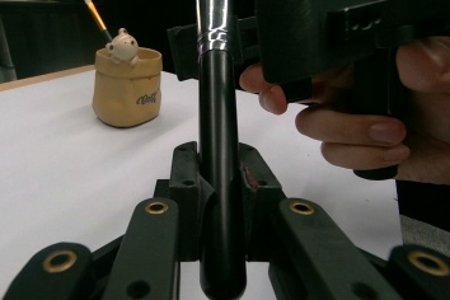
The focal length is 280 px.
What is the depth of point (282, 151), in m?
0.31
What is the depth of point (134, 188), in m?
0.23
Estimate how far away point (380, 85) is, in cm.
15.6
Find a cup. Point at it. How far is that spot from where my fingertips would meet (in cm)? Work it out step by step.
Where the fingertips would meet: pixel (209, 171), depth ≈ 11.4 cm
Cup: pixel (126, 101), depth ≈ 30.6 cm
Ahead = object depth − fingertip depth = 30.6 − 11.4 = 19.2 cm
Right of the fingertips ≈ -7.6 cm
Down from the fingertips ≈ -6.5 cm
Distance = √(ahead² + right² + down²) = √(19.2² + (-7.6)² + (-6.5)²) = 21.6 cm
